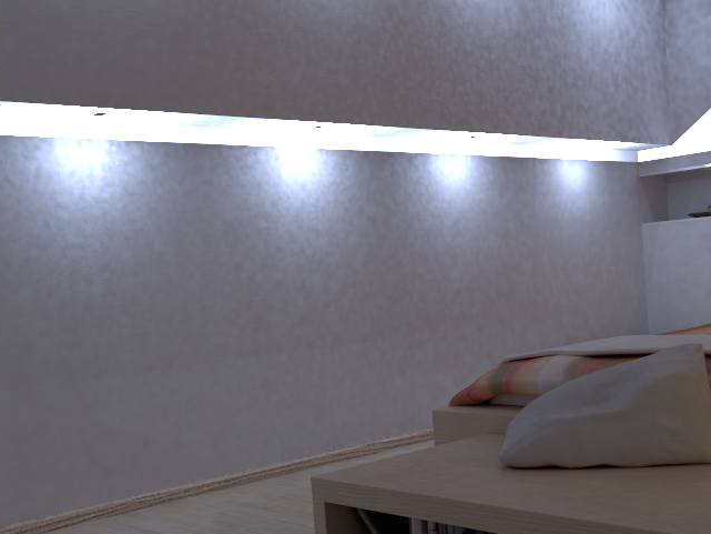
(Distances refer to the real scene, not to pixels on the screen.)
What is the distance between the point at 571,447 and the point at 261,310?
1941mm

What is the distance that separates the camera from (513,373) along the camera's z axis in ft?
9.08

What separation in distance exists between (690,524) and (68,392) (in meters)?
2.28

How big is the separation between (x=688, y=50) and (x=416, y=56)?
2042 millimetres

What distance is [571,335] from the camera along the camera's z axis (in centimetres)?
524

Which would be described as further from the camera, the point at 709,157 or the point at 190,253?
the point at 709,157

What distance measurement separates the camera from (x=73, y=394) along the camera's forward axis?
3331mm

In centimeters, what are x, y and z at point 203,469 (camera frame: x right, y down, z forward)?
(-57, 76, 366)

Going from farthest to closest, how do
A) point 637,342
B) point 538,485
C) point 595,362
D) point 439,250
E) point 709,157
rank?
1. point 709,157
2. point 439,250
3. point 637,342
4. point 595,362
5. point 538,485

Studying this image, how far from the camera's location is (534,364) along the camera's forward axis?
2.76 m

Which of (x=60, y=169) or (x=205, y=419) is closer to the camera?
(x=60, y=169)

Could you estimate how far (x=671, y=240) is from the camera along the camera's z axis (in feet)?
18.4

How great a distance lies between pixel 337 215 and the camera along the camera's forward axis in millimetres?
4178

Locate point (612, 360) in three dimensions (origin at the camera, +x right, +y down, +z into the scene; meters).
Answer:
(0.70, 0.25, 2.66)

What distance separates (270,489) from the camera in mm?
3633

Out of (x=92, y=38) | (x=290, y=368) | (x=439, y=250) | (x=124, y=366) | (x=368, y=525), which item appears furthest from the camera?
(x=439, y=250)

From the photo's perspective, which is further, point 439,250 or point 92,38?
point 439,250

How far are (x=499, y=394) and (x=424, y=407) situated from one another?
1.68 meters

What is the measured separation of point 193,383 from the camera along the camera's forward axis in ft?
12.0

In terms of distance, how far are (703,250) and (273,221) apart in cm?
273

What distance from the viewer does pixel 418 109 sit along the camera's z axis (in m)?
4.22

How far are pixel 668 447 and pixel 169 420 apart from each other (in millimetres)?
2009

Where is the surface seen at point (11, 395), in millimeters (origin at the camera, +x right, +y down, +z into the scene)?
(-1121, 420, 3189)
